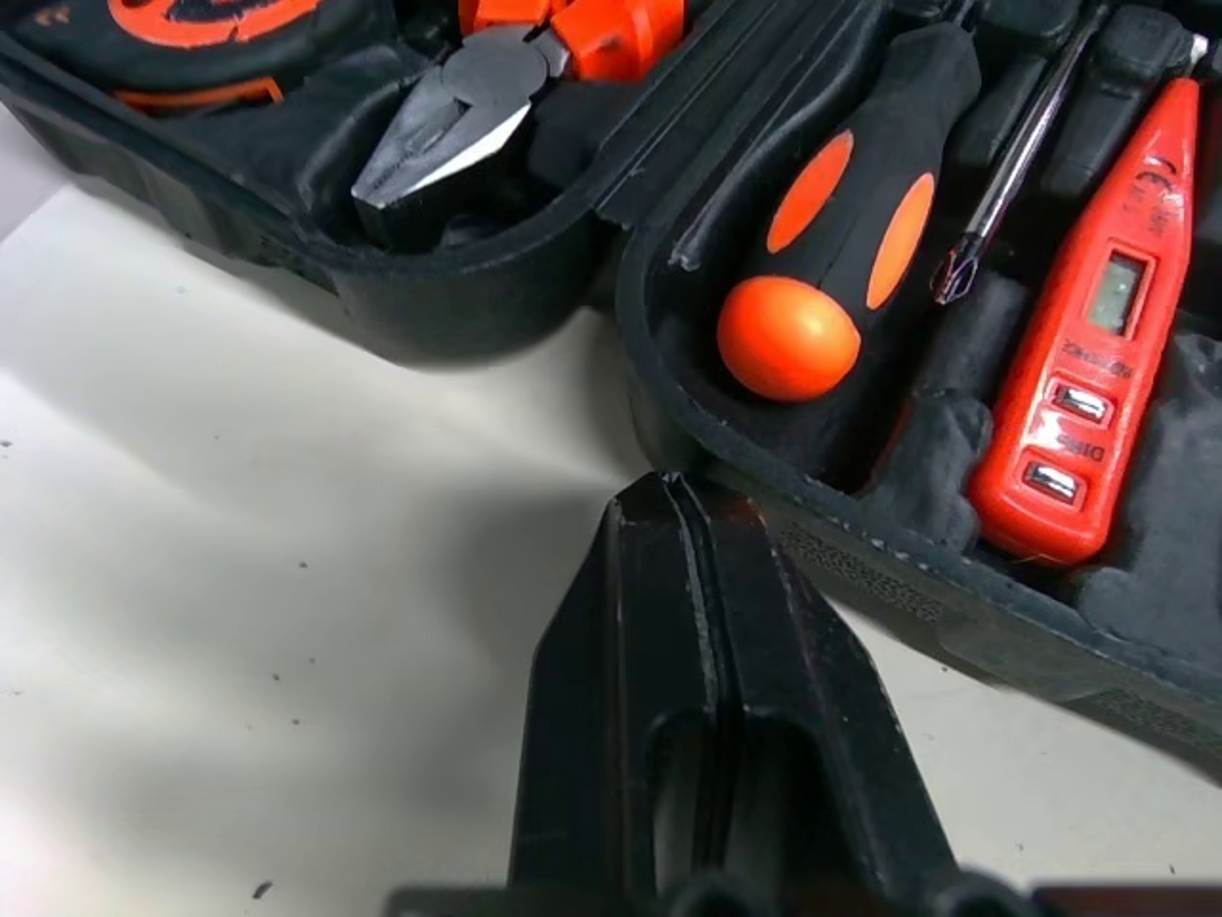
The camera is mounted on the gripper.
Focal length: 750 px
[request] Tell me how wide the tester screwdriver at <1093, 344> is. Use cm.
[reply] About 1.8 cm, judging by the image.
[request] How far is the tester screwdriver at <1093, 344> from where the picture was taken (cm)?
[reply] Somewhere near 10.5 cm.
